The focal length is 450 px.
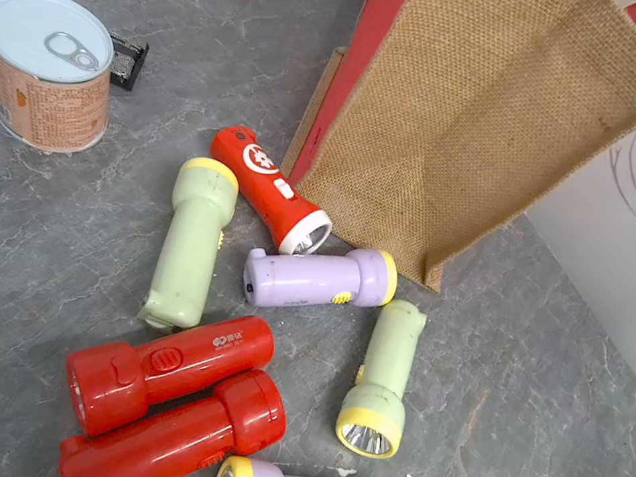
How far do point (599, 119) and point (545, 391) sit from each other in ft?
0.855

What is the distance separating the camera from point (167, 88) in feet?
1.383

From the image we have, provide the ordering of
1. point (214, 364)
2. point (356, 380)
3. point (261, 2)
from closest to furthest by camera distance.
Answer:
point (214, 364)
point (356, 380)
point (261, 2)

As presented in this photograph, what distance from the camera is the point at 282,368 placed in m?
0.326

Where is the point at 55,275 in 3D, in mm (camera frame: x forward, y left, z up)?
(290, 170, -23)

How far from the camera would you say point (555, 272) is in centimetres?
55.7

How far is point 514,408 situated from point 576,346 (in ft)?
0.479

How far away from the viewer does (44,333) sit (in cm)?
26.8

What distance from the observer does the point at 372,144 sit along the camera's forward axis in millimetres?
375

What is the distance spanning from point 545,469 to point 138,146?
44.1 centimetres

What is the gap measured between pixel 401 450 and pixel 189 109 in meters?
0.328

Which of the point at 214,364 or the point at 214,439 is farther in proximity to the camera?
the point at 214,364

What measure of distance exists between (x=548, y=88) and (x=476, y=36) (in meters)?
0.058

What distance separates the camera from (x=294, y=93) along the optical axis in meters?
0.501

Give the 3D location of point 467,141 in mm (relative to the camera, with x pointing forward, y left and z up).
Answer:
(359, -115, 68)

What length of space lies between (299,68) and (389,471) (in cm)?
40.3

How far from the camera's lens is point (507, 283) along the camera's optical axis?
1.644 ft

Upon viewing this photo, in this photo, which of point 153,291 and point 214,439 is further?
point 153,291

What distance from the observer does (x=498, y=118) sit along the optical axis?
33.8cm

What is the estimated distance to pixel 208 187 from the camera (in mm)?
327

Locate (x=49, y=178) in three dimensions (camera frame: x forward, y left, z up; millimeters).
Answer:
(325, 189, 38)

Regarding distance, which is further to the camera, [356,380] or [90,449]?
[356,380]

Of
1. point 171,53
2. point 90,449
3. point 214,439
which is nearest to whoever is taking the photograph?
point 90,449
